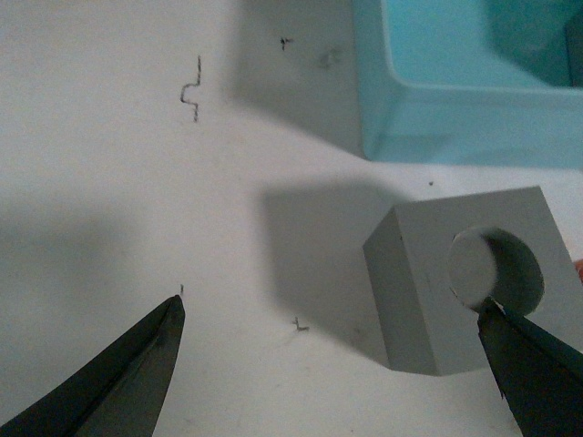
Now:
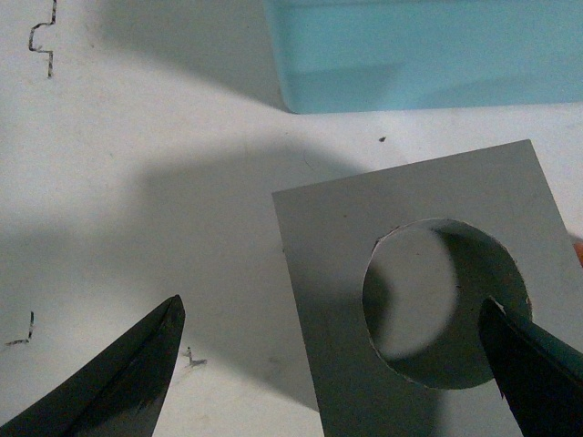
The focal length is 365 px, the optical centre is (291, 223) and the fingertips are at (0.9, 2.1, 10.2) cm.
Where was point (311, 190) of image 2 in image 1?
[415, 206]
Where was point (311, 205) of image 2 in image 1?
[416, 214]
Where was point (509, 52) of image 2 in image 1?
[523, 134]
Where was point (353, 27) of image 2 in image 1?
[433, 113]
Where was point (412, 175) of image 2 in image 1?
[473, 200]
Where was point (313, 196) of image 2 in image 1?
[417, 209]
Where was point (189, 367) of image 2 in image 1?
[296, 331]
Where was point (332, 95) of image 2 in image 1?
[402, 151]
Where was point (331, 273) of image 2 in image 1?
[429, 253]
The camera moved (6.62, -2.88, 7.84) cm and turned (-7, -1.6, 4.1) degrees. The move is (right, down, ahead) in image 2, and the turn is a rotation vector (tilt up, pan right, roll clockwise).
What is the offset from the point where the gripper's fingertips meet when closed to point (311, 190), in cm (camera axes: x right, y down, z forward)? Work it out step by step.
In image 1: (415, 206)
Lens distortion: small
Without the rotation = (415, 206) rotated by (7, 1.6, -4.1) degrees = (425, 151)
Shift in x = 425 − 311 = 114 px
Pixels from centre = 425 − 291 = 134 px
Depth = (focal length × move right − pixels from centre × move ahead) / shift = (365 × 6.62 − 134 × 7.84) / 114 = (2416.3 − 1050.56) / 114 = 1365.74 / 114 = 12.0 cm
Right of the camera = (x − centre x) × depth / focal length = (311 − 291) × 12.0 / 365 = 0.7 cm
Down from the camera = (y − centre y) × depth / focal length = (190 − 223) × 12.0 / 365 = -1.1 cm
Offset = (right, down, depth) − fingertips = (0.7, -1.1, 12.0) − (0.9, 2.1, 10.2) = (-0.2, -3.2, 1.8) cm
Between the fingers? no
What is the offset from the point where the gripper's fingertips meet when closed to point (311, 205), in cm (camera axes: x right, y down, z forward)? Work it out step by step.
In image 1: (416, 214)
Lens distortion: small
Without the rotation = (416, 214) rotated by (7, 1.6, -4.1) degrees = (426, 159)
Shift in x = 426 − 311 = 115 px
Pixels from centre = 426 − 291 = 135 px
Depth = (focal length × move right − pixels from centre × move ahead) / shift = (365 × 6.62 − 135 × 7.84) / 115 = (2416.3 − 1058.4) / 115 = 1357.9 / 115 = 11.8 cm
Right of the camera = (x − centre x) × depth / focal length = (311 − 291) × 11.8 / 365 = 0.6 cm
Down from the camera = (y − centre y) × depth / focal length = (205 − 223) × 11.8 / 365 = -0.6 cm
Offset = (right, down, depth) − fingertips = (0.6, -0.6, 11.8) − (0.9, 2.1, 10.2) = (-0.3, -2.7, 1.6) cm
Between the fingers? no
